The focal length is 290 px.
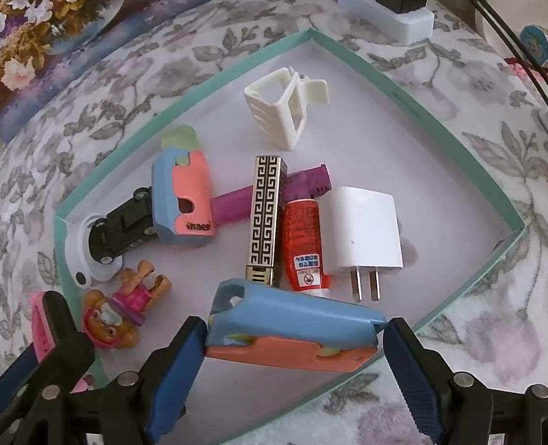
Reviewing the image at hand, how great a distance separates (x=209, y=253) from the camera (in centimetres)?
19.3

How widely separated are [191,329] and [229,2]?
418 mm

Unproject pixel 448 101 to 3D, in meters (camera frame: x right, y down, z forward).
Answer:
(0.142, -0.103, 0.194)

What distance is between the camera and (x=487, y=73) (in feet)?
0.642

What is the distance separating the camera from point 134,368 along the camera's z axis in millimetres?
180

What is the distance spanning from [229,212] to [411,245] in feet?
0.385

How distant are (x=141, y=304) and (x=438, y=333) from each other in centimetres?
18.0

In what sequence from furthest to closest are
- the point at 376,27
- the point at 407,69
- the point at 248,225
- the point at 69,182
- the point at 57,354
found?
the point at 69,182 > the point at 376,27 > the point at 407,69 > the point at 248,225 > the point at 57,354

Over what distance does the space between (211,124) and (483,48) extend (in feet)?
0.957

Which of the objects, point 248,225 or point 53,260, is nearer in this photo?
point 248,225

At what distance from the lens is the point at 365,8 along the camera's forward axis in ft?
0.767

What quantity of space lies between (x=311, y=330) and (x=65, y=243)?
0.186 m

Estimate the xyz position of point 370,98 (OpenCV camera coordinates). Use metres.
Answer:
(0.074, -0.099, 0.205)

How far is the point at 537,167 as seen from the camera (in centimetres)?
15.7

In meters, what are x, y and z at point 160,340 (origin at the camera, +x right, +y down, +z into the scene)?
(-0.081, 0.082, 0.182)

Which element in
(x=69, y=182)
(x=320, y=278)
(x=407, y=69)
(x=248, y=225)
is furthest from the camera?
(x=69, y=182)

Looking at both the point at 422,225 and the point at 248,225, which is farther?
the point at 248,225

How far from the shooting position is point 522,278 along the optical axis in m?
0.138

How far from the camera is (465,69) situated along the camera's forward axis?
0.663 ft

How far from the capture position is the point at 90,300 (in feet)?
0.560

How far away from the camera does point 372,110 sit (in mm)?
201

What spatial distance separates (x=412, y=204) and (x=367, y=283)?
60 millimetres

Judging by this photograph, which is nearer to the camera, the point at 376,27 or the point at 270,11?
the point at 376,27
